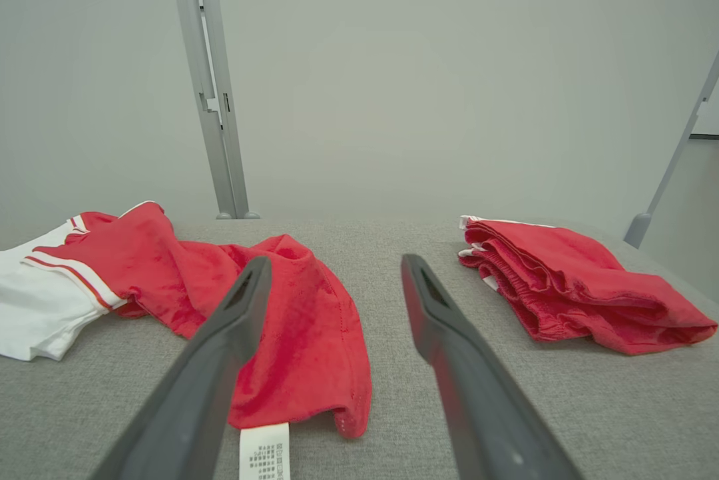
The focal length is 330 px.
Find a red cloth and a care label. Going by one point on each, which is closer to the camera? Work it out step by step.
Red cloth: at (577, 297), depth ≈ 23.3 cm
Care label: at (263, 444), depth ≈ 17.1 cm
Depths: 17.1 < 23.3
Closer to the camera: care label
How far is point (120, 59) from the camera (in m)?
0.639
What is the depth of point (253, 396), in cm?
18.5
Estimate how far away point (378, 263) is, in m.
0.348
